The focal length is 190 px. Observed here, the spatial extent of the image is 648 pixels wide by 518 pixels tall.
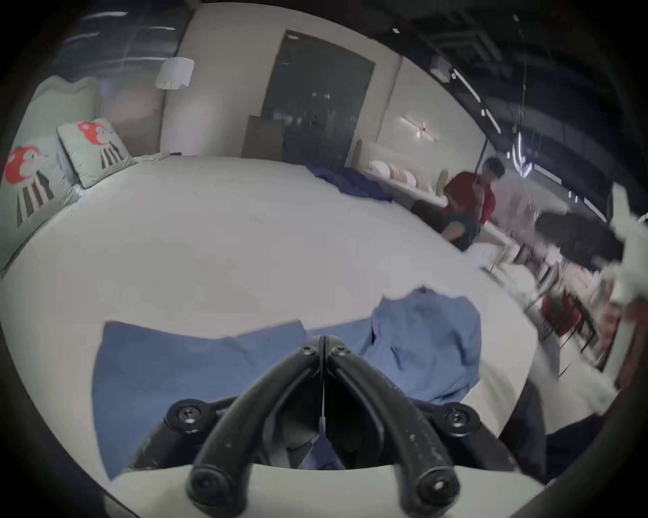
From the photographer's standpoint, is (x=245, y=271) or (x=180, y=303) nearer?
(x=180, y=303)

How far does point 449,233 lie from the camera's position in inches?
48.99

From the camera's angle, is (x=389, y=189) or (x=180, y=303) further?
(x=389, y=189)

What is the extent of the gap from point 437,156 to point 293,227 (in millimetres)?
4385

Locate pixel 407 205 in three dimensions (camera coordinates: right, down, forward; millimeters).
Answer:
(903, -589, 1902)

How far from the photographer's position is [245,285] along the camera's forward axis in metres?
0.225

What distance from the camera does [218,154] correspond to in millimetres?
2026

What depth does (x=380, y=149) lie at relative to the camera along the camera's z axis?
2689 millimetres

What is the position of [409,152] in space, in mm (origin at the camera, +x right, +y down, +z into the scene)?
(1620, -2035, 3046)

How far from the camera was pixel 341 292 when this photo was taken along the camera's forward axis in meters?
0.263

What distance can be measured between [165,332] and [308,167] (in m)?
1.122

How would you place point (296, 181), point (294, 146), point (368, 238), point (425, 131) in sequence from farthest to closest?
point (425, 131) > point (294, 146) > point (296, 181) > point (368, 238)

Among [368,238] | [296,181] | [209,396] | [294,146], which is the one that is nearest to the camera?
[209,396]

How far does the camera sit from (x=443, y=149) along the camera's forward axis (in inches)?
126.67

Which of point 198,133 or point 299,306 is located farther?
point 198,133

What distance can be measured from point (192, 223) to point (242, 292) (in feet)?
0.672

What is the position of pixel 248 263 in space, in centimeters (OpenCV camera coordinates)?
(-10.8, 0.5, 26.1)

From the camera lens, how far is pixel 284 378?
2.71 inches

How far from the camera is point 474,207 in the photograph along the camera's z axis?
1248mm

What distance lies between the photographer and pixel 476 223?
3.961 feet

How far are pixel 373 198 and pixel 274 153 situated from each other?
4.047 feet

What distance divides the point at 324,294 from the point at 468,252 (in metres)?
1.807

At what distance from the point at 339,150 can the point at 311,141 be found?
0.479 metres
